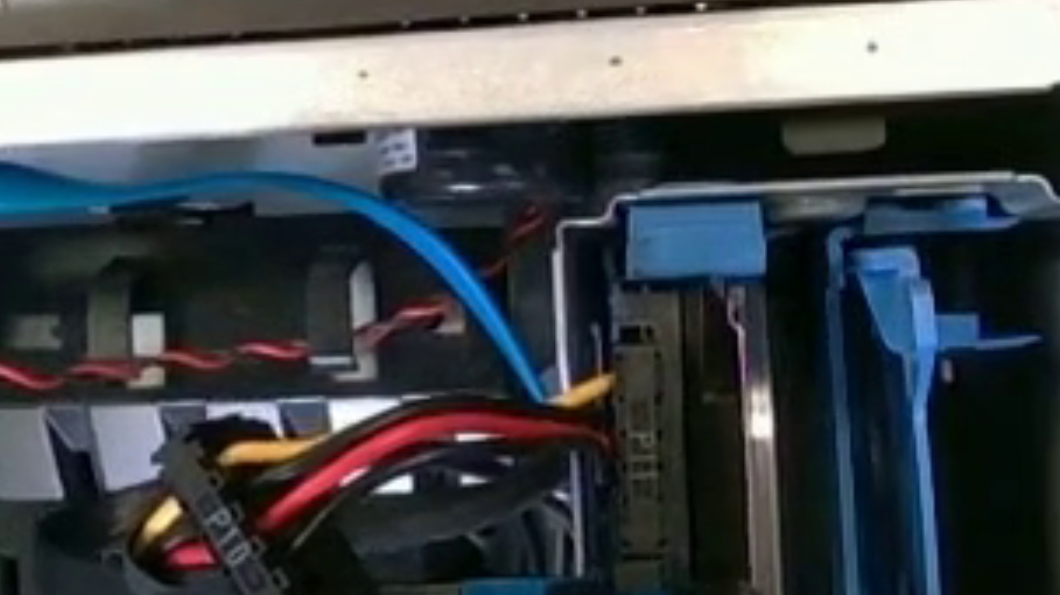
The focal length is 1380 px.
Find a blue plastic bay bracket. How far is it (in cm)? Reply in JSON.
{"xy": [708, 236], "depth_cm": 16.4}
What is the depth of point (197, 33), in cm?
15.9
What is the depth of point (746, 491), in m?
0.17
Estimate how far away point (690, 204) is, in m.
0.17
